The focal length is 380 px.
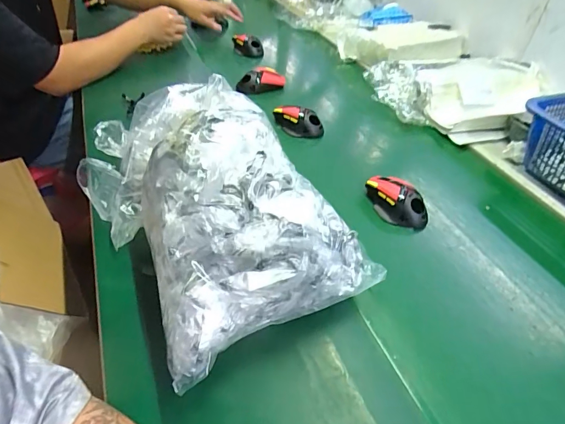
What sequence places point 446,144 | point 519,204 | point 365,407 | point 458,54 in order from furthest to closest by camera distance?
1. point 458,54
2. point 446,144
3. point 519,204
4. point 365,407

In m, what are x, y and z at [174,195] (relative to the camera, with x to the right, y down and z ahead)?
(-0.124, -0.019, 0.439)

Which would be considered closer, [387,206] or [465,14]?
[387,206]

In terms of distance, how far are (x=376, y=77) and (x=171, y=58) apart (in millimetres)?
534

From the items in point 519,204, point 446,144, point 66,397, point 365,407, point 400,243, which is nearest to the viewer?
point 66,397

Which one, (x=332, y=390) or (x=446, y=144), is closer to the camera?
(x=332, y=390)

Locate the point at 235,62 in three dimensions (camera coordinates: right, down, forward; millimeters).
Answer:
(-134, -429, 1103)

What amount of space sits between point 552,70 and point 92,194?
928mm

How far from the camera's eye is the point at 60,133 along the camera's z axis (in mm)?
1013

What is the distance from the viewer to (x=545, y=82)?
0.820m

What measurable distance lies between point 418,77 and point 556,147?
0.302 meters

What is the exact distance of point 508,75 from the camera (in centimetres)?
82.9

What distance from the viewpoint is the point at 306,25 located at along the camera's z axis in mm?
1169

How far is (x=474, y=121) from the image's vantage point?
761 mm

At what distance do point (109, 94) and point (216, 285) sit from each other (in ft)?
2.317

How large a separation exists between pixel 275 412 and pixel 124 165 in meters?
0.426

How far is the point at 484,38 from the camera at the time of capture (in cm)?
95.1

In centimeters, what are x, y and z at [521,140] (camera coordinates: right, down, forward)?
(44.3, -13.2, 71.3)

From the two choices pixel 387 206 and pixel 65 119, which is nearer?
pixel 387 206

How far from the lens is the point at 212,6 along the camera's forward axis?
1.064 meters

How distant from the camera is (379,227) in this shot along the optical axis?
0.615m

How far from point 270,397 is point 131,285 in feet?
0.783

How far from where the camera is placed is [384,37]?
1022 millimetres
